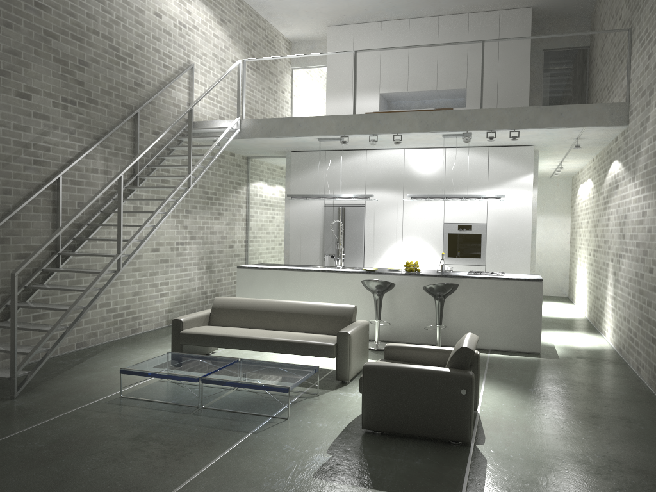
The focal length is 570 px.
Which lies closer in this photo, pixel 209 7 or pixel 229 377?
pixel 229 377

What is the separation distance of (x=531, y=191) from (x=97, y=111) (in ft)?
21.5

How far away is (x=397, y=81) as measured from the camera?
1193 cm

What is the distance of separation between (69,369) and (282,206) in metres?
5.82

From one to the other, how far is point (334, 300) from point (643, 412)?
4241 millimetres

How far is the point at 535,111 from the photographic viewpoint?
25.3 feet

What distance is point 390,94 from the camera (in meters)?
12.1

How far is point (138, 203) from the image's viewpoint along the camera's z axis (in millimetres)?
8122

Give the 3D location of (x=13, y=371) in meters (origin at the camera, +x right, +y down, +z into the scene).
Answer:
(-2.80, 1.12, 5.06)

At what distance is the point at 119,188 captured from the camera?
6370 millimetres

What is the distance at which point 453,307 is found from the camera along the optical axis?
772cm

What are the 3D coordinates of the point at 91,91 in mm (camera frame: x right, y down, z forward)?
(-2980, -1953, 7172)

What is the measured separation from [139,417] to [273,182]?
713 centimetres

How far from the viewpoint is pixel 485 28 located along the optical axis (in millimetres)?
11363

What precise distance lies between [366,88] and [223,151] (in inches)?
141

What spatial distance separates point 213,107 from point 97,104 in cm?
302

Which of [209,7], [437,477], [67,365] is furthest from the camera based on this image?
[209,7]

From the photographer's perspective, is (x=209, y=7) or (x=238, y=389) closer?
(x=238, y=389)

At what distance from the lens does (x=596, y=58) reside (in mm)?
10575

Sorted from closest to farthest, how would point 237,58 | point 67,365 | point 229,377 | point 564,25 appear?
point 229,377 → point 67,365 → point 237,58 → point 564,25

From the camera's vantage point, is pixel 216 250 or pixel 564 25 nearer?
pixel 216 250

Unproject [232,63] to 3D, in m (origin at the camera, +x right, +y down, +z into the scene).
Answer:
(-1.80, -3.43, 10.69)

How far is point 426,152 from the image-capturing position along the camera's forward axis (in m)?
9.66
